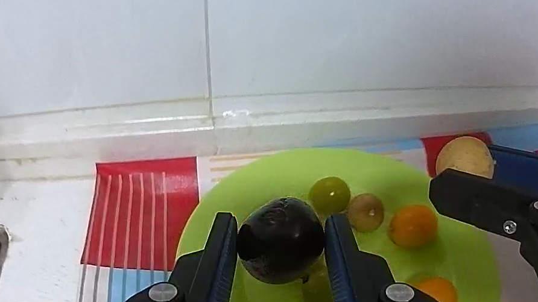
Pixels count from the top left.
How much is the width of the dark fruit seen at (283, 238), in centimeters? 2.8 cm
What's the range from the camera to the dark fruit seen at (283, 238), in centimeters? 11.1 cm
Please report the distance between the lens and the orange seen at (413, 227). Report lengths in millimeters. 243 mm
